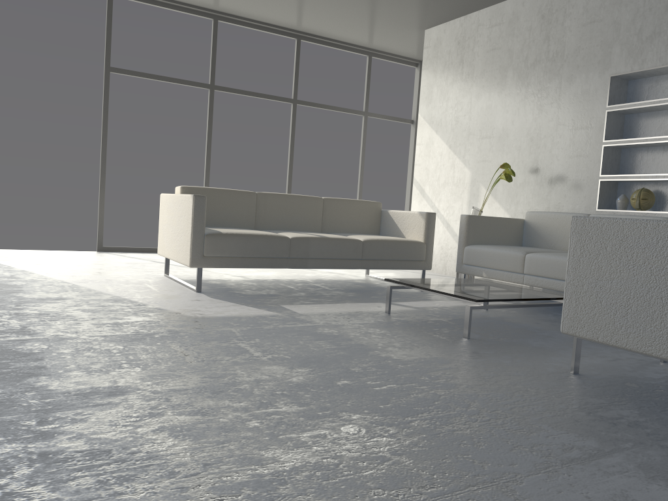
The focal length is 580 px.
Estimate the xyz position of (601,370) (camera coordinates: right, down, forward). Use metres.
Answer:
(1.05, 0.47, 2.26)

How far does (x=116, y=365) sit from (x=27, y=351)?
35cm

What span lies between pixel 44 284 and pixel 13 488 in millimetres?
2637

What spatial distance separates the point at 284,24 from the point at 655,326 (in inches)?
209

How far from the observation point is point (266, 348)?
226 cm

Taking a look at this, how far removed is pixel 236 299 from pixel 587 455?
228 centimetres

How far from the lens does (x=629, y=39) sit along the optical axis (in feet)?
13.4

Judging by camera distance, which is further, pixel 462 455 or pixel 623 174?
pixel 623 174

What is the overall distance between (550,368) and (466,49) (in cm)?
406

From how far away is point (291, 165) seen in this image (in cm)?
654

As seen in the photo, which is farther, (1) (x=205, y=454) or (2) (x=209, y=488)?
(1) (x=205, y=454)

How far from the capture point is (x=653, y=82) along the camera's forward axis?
4152 millimetres

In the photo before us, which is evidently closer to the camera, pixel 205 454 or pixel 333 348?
pixel 205 454

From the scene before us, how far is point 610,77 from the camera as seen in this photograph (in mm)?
4209

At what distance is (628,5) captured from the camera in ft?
13.5

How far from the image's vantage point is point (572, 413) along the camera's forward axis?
67.8 inches

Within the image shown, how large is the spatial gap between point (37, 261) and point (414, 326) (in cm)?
314

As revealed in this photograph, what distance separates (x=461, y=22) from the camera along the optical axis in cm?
558

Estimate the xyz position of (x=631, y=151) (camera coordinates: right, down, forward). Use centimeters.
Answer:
(220, -74, 428)

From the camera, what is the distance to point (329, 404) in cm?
165

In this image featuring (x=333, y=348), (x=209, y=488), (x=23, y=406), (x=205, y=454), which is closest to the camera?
(x=209, y=488)

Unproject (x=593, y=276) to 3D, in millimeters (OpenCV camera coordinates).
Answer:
(916, 91, 2038)

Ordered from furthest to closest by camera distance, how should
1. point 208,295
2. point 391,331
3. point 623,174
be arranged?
point 623,174, point 208,295, point 391,331
